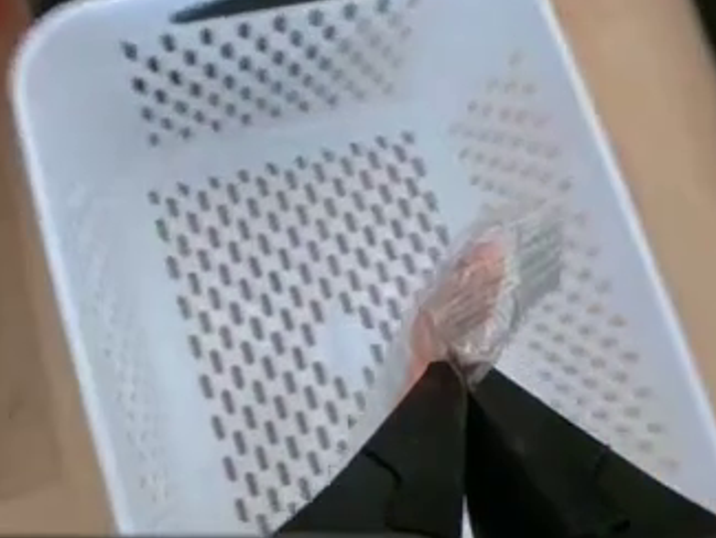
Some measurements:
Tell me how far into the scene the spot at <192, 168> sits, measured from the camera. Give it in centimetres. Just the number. 25.9
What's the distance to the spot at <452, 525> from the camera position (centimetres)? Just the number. 6.0
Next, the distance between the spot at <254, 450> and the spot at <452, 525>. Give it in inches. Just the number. 7.3
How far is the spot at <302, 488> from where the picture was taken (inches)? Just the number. 9.3
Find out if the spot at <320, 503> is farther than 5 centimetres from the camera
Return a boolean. true
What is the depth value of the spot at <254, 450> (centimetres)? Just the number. 23.7
